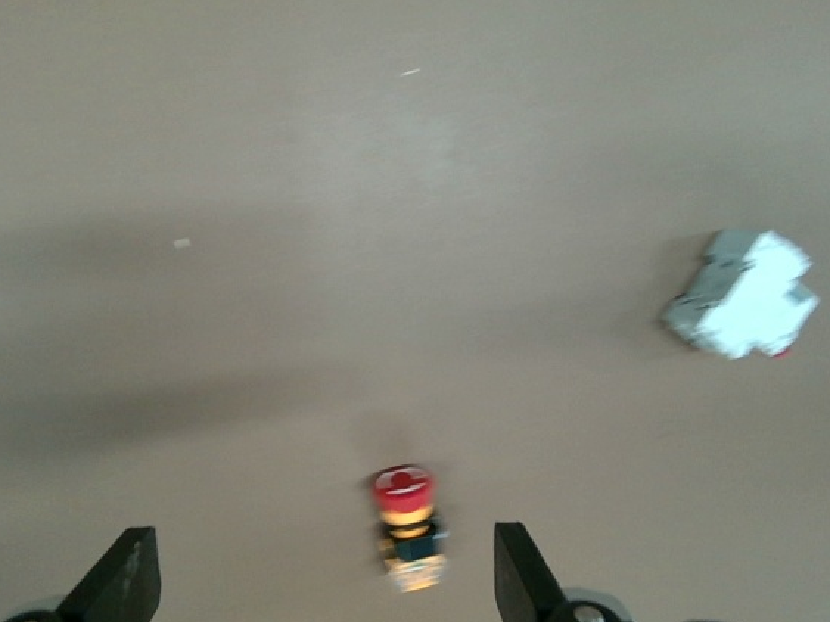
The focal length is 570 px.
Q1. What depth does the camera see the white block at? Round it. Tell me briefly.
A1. Somewhere near 37 centimeters.

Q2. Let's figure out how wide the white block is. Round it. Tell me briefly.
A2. Something like 8 centimeters.

